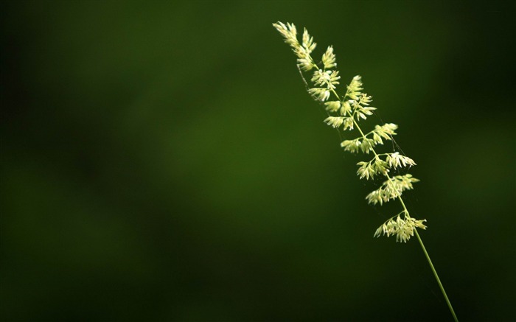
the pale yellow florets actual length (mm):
80
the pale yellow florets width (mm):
18
